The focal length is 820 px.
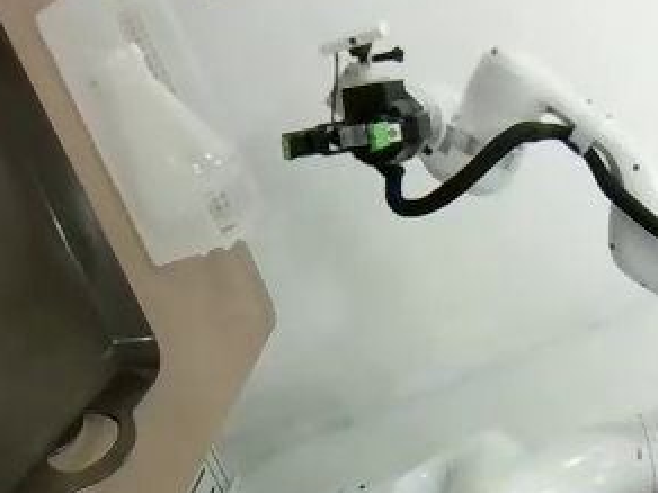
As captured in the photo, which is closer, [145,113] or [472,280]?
[145,113]

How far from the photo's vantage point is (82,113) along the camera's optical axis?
2.399 feet

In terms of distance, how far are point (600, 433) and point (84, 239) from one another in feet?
2.015

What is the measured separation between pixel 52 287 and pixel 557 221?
4.198 feet

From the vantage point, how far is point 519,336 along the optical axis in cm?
172.4

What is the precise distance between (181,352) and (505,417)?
119.2cm

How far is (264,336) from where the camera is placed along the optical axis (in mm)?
1010

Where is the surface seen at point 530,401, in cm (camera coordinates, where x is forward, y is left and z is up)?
(176.7, -45.5, -33.2)

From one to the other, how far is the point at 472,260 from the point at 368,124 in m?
0.908

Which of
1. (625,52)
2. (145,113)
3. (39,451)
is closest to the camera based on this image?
(39,451)

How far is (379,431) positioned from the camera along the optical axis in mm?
1805

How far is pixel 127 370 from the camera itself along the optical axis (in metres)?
0.608

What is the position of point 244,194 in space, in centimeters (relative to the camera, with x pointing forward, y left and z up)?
(91.5, 9.3, 5.9)

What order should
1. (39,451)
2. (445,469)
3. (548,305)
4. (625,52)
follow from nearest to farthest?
(39,451) → (445,469) → (625,52) → (548,305)

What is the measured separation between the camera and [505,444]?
38.12 inches

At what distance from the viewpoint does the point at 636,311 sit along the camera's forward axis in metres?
1.707

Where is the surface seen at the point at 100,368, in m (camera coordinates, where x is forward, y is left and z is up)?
(0.590, 0.170, -0.090)

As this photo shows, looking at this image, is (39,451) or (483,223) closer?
(39,451)

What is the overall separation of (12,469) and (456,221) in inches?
52.14

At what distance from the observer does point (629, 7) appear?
1.517 meters

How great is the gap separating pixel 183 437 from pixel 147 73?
0.326 m

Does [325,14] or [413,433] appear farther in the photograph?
[413,433]

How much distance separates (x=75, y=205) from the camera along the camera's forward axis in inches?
24.06
